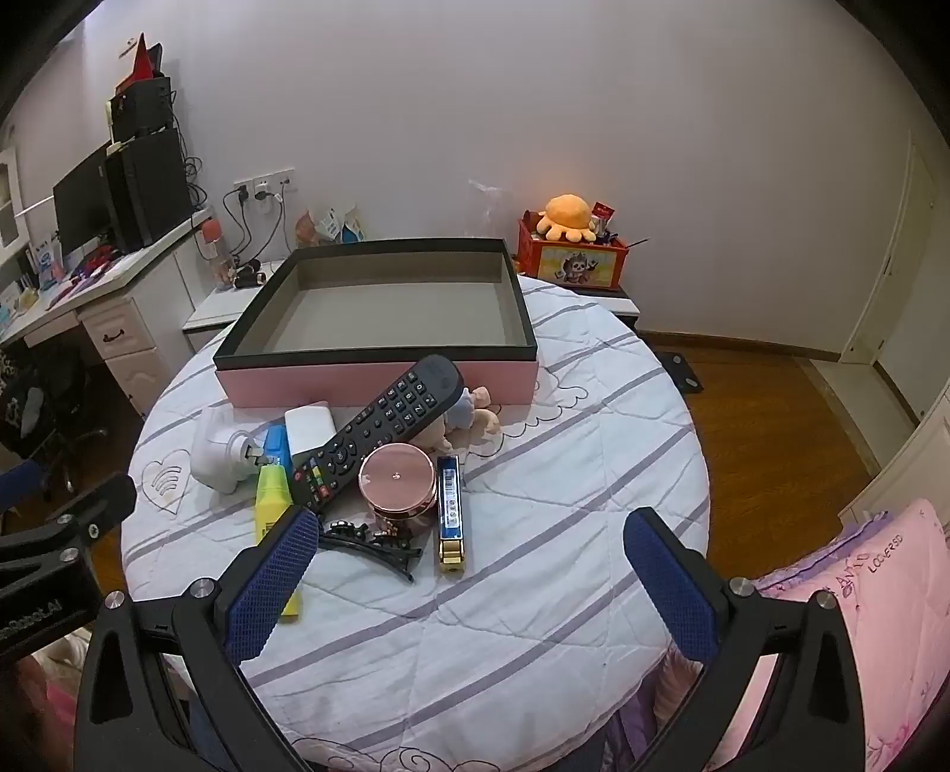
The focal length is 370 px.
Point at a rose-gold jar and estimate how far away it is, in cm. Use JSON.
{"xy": [397, 475], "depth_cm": 20.6}
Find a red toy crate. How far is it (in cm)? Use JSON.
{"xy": [565, 263], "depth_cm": 105.5}
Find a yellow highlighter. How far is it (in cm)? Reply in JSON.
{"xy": [272, 502], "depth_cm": 21.1}
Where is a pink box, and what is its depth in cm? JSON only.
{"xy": [344, 317], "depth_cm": 40.0}
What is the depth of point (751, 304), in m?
1.417
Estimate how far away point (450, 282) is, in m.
0.458
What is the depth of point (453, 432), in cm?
29.1
